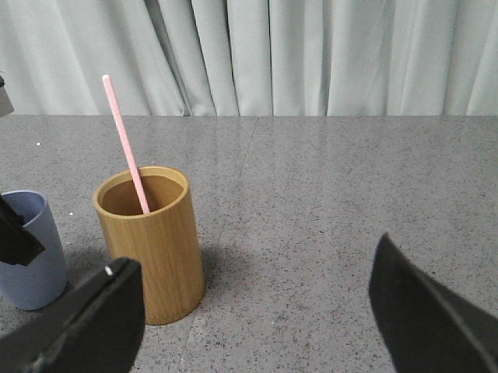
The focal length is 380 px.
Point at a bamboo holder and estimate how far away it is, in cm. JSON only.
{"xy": [158, 238], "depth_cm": 31.6}
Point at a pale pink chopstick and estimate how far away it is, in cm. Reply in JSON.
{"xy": [106, 79], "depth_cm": 34.6}
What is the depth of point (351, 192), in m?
0.539
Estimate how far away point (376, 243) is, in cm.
44.6
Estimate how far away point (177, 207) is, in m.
0.316
